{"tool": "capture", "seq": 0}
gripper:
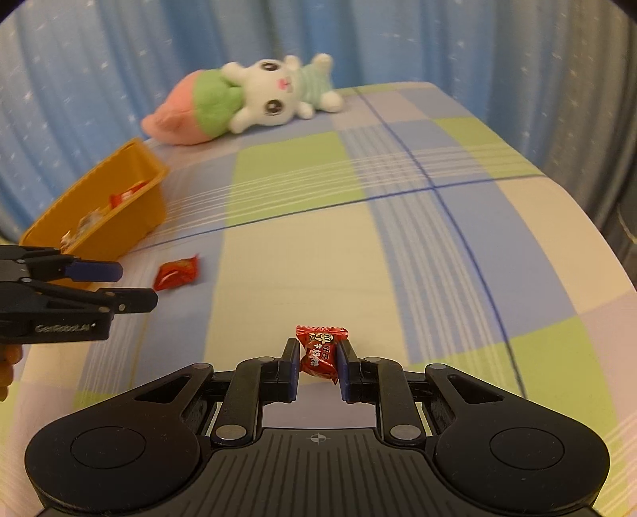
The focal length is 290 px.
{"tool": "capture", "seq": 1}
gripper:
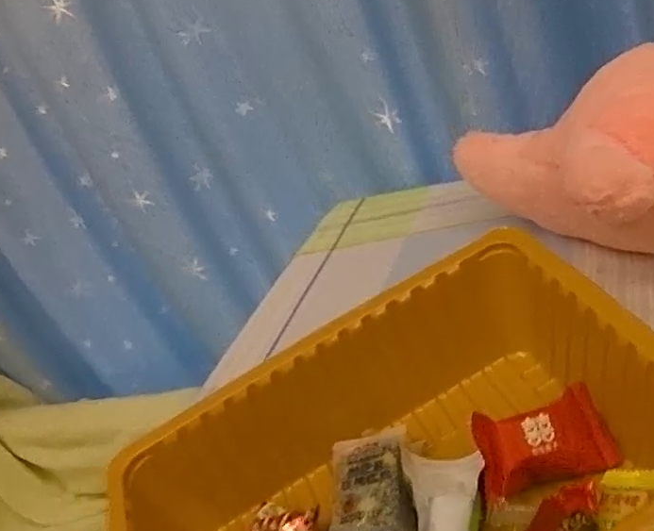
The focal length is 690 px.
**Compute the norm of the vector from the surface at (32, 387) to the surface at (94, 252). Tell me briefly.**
Roughly 331 millimeters in a straight line.

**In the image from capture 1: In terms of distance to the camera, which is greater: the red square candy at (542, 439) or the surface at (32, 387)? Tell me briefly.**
It would be the surface at (32, 387).

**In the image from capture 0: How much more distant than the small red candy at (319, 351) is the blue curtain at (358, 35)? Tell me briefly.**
Close to 355 millimeters.

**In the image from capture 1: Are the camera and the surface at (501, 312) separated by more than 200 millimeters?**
yes

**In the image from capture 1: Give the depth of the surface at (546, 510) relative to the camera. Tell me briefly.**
About 278 millimeters.

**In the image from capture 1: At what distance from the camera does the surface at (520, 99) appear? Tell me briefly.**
Maybe 660 millimeters.

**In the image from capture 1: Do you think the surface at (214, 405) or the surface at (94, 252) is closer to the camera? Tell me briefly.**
Should be the surface at (214, 405).

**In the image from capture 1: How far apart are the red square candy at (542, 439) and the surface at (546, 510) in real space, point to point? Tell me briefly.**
~38 millimeters

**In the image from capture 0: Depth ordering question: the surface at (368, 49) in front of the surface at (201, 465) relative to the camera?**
no

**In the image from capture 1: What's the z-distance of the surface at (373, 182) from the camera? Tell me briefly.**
749 millimeters from the camera.

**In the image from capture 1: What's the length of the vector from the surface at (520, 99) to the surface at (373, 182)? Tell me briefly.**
I get 179 millimeters.

